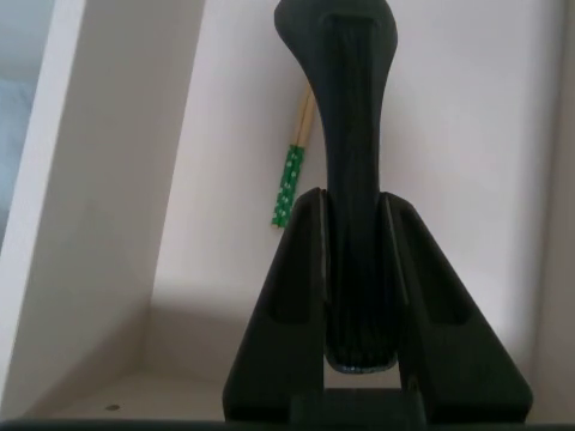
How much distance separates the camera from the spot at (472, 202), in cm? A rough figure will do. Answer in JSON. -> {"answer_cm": 34}
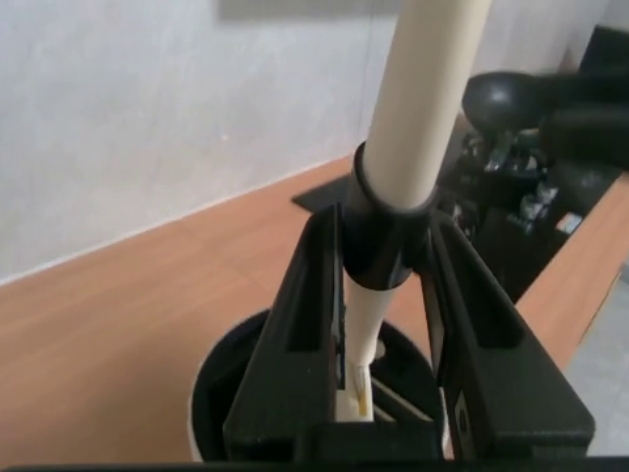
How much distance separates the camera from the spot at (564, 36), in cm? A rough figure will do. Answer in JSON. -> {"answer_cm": 129}
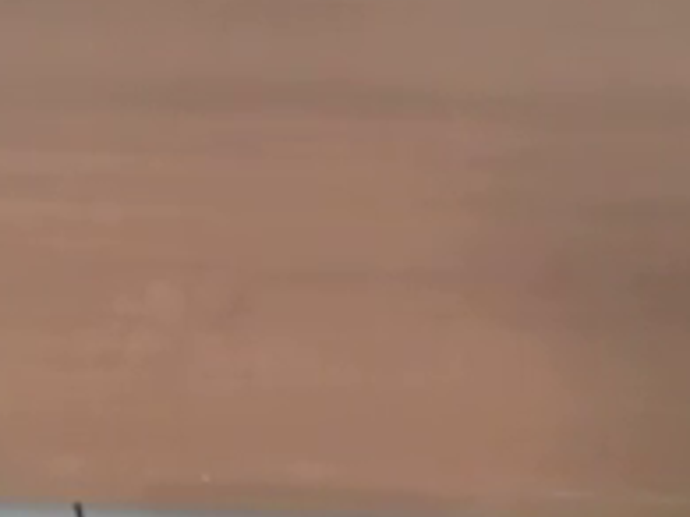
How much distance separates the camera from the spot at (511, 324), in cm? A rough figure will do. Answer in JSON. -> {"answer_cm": 46}
